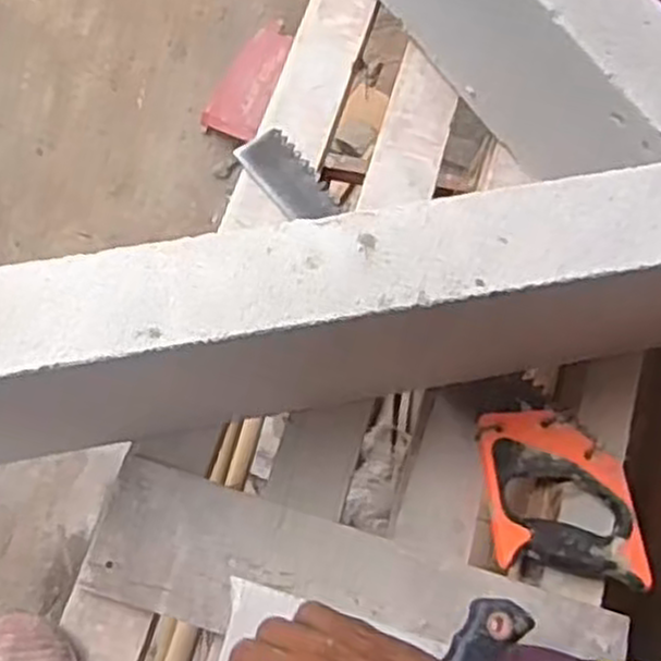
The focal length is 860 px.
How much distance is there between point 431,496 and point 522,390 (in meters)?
0.122

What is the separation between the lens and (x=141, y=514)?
2.196 ft

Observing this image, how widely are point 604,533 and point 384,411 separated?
0.202 meters

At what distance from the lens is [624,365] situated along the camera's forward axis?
0.767 m

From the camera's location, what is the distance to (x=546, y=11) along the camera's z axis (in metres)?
0.645

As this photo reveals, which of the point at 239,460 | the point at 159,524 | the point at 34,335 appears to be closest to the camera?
the point at 34,335

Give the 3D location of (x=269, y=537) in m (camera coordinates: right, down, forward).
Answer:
(-0.048, 0.161, 0.673)

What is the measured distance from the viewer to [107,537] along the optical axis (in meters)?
0.664

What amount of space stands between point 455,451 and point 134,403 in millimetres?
273

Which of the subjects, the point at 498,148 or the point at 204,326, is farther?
the point at 498,148

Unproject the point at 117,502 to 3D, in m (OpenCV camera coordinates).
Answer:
(-0.169, 0.135, 0.675)

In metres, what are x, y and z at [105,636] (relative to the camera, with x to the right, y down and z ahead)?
(-0.173, 0.234, 0.656)

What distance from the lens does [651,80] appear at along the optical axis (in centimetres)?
63.0

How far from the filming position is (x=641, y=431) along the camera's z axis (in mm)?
1132

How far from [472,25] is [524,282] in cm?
31.5

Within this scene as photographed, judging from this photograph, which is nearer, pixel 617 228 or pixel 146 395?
pixel 617 228

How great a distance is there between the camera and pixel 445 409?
2.404 feet

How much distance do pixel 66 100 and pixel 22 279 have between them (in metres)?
2.227

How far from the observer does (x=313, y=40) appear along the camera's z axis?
86.6 cm

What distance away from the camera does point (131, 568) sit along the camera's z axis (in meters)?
0.656

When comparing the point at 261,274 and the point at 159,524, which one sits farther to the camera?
the point at 159,524

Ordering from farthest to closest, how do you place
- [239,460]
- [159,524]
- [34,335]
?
[239,460], [159,524], [34,335]

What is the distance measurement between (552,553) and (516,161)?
0.369 m
